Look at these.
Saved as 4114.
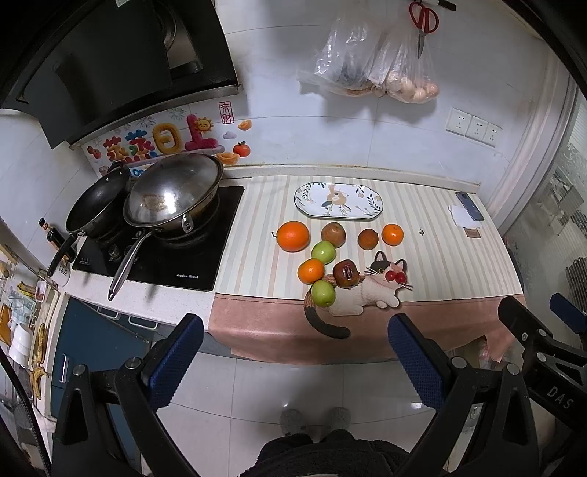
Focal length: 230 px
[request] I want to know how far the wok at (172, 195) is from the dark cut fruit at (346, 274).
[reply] ~470 millimeters
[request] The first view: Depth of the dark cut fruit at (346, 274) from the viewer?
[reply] ~503 millimeters
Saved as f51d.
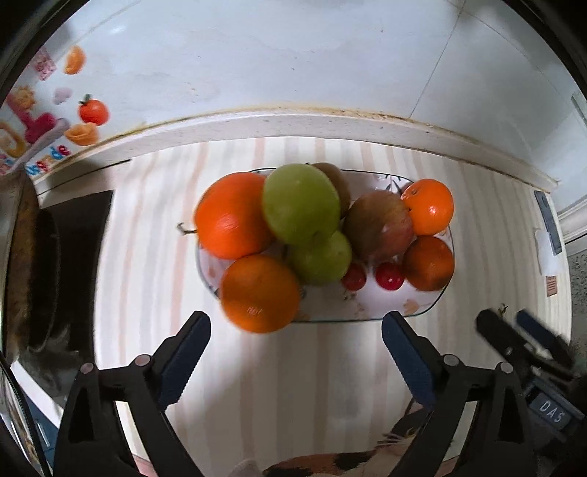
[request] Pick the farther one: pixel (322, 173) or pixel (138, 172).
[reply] pixel (138, 172)
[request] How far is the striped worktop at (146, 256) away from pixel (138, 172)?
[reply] ~146 millimeters
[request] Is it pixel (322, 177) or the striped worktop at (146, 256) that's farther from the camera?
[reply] the striped worktop at (146, 256)
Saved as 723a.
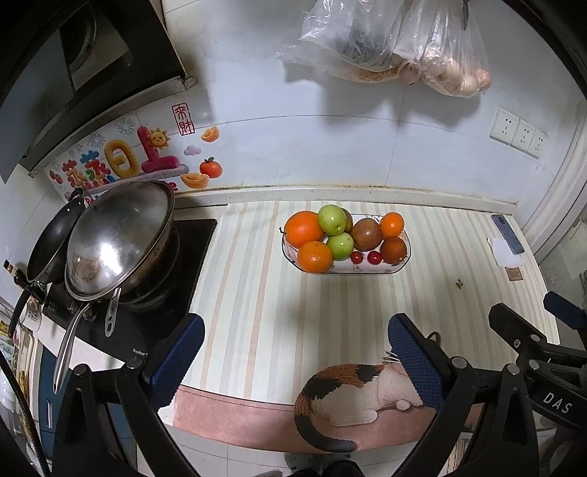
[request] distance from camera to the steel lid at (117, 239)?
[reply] ~318 millimeters
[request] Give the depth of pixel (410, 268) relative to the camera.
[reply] ~454 millimeters
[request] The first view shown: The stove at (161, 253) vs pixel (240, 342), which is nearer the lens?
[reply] pixel (240, 342)
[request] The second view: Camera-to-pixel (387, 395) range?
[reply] ~200 millimeters
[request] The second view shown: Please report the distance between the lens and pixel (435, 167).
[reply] ~282 millimeters
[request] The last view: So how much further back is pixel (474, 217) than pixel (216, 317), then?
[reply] ~117 millimeters
